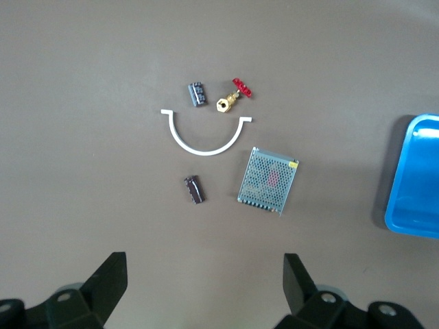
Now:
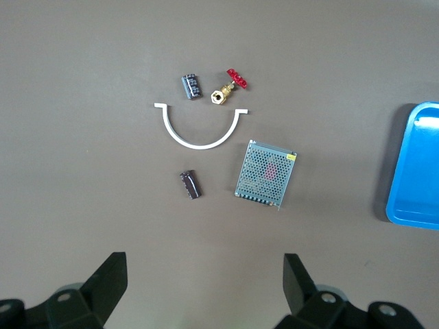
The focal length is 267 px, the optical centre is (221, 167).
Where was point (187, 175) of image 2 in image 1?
[191, 181]
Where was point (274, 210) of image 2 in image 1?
[276, 216]
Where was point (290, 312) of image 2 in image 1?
on the gripper
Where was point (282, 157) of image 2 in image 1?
[285, 164]
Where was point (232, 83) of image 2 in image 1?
[237, 92]
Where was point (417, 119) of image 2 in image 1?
[416, 130]
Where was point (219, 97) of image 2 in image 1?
[224, 105]
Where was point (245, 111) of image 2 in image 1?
[249, 119]
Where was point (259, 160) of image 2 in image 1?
[262, 167]
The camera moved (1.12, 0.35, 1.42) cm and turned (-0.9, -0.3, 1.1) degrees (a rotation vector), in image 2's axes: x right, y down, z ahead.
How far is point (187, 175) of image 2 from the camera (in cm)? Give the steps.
In image 1: (191, 181)
Lens distortion: small
Corrected for the turn = (191, 181) rotated by (0.9, 0.3, -1.1) degrees = (193, 177)
Shift in x = 193 - 187 = 6 px, too small to triangulate
Depth ≈ 58.9 cm
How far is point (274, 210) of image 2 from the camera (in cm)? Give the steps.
In image 1: (276, 216)
Lens distortion: small
Corrected for the turn = (276, 216) rotated by (0.9, 0.3, -1.1) degrees = (278, 211)
Shift in x = 278 - 274 = 4 px, too small to triangulate
Depth ≈ 61.5 cm
